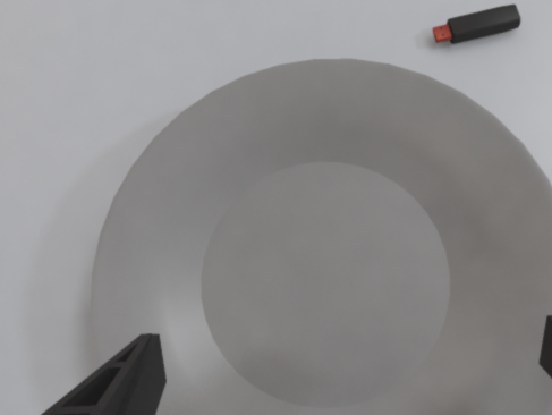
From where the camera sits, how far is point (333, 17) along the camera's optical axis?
0.772ft

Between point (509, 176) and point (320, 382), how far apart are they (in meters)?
0.11

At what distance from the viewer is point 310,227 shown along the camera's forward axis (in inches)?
7.78

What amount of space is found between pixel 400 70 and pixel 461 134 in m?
0.04

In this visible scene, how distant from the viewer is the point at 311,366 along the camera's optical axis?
17.9 cm

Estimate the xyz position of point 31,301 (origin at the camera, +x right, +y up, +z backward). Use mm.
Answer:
(-112, -43, -212)

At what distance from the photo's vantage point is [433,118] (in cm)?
19.0

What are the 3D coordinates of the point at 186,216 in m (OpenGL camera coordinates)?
(-0.039, -0.004, -0.203)

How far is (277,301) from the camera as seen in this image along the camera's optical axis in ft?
0.62

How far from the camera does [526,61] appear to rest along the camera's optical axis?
0.691 feet

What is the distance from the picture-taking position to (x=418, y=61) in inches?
8.64

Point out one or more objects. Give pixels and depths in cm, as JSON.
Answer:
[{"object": "plate", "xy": [338, 297], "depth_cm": 18.6}, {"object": "plug", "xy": [478, 24], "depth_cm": 21.3}]

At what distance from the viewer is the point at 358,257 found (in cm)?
19.0
